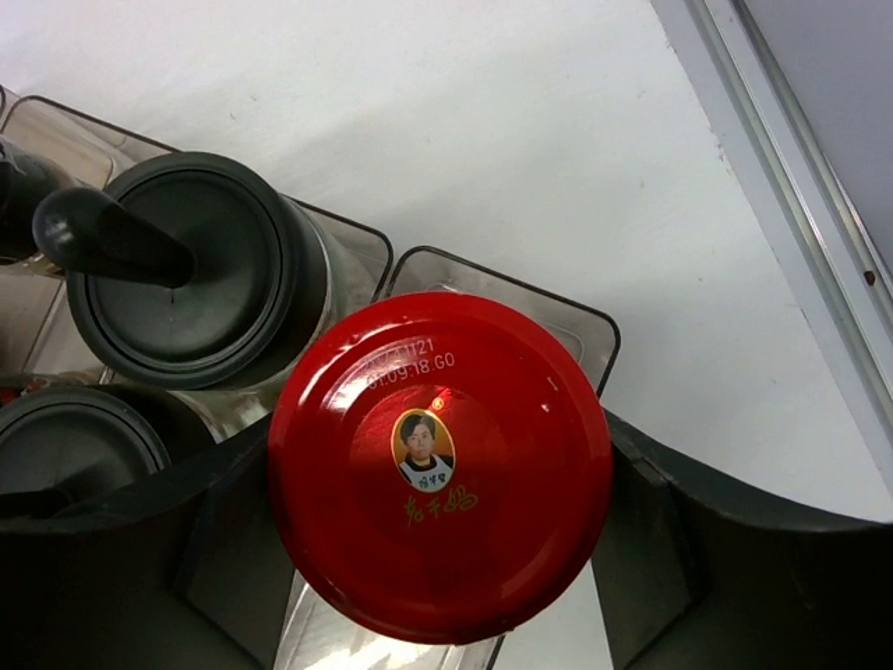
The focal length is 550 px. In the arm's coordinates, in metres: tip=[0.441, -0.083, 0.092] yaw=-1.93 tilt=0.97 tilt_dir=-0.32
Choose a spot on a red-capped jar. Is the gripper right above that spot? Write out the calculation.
Red-capped jar: at (441, 443)
Spot straight below the gripper: (441, 409)
Error right in the image ≈ 0.004 m
Error up in the image ≈ -0.005 m
Image right, in the arm's axes = (cos(yaw), sin(yaw)) = (cos(-1.93), sin(-1.93)) = (-0.352, -0.936)
Image up, in the arm's axes = (-sin(yaw), cos(yaw)) = (0.936, -0.352)
Move = error right * image right + error up * image up = 0.004 * (-0.352, -0.936) + (-0.005) * (0.936, -0.352) = (-0.006, -0.002) m
Target = tip + move = (0.441, -0.083) + (-0.006, -0.002) = (0.435, -0.085) m
Length of the move = sqrt((-0.006)^2 + (-0.002)^2) = 0.006 m
Lined up (within 0.02 m)? 0.006 < 0.02, so yes
